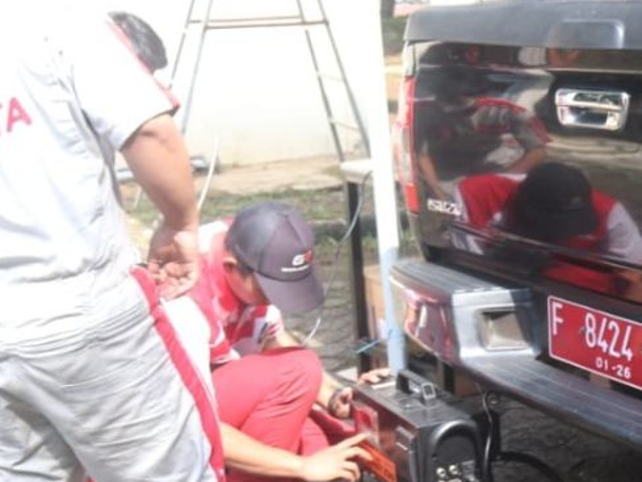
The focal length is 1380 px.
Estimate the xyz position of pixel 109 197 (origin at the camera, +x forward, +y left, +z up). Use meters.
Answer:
(2.83, 0.43, 0.09)

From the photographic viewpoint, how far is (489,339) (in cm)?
355

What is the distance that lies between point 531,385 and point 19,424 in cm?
126

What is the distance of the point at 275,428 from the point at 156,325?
3.50 feet

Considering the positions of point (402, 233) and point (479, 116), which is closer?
point (479, 116)

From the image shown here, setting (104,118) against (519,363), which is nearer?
(104,118)

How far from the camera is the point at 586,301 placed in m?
3.31

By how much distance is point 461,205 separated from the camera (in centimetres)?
373

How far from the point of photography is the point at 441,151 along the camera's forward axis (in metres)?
3.76

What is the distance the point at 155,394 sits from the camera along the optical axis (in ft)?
9.22

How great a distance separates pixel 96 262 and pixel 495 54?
1278 millimetres

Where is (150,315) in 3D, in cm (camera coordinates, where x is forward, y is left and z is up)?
(284, 35, -15)

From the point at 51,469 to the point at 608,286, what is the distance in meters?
1.34

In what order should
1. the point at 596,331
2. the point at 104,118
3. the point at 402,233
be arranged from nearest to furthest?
the point at 104,118 → the point at 596,331 → the point at 402,233

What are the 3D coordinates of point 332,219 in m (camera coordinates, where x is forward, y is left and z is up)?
(8.15, -0.07, 0.12)

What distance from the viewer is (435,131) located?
378 centimetres

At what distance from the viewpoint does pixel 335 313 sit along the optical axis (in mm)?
6340

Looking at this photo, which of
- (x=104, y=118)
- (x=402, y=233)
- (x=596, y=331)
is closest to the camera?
(x=104, y=118)

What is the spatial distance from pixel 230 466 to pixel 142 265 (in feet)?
3.02

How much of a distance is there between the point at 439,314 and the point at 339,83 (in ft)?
21.5

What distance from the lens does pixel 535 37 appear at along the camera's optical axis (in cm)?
335

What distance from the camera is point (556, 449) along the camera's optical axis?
14.4 ft
